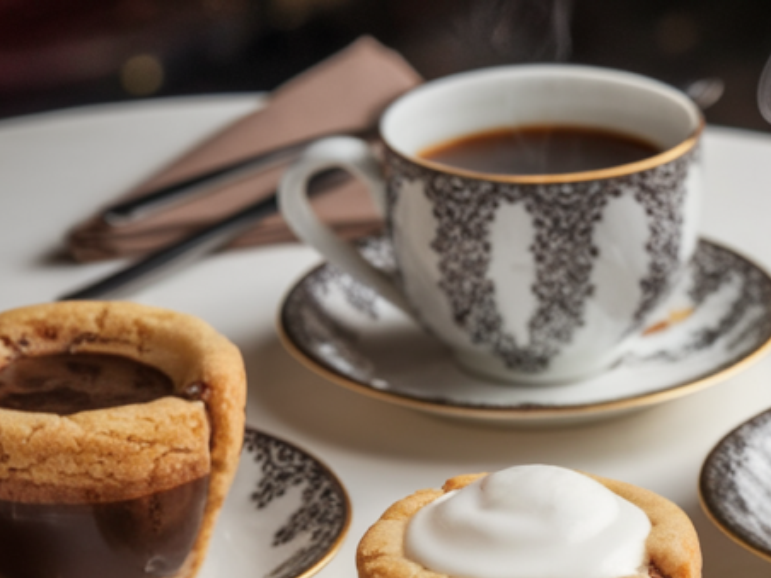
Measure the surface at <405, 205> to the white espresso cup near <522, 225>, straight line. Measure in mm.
About 40 mm
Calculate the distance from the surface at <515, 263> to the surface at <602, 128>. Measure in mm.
About 79 mm
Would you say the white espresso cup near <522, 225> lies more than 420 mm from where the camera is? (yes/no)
Yes
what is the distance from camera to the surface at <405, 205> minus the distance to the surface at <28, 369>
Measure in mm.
About 105 mm
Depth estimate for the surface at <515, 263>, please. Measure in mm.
About 792 mm
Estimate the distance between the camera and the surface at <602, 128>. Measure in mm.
About 849 mm
